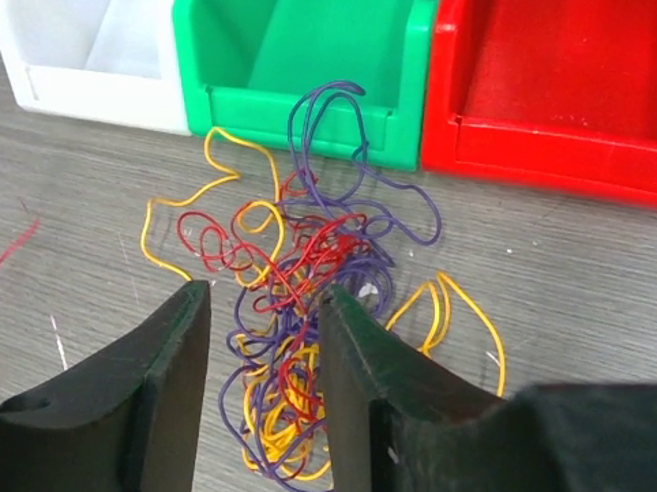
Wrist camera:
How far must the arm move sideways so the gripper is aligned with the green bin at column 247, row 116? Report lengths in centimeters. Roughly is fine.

1 cm to the left

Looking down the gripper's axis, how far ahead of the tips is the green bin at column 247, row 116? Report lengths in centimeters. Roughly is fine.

About 15 cm

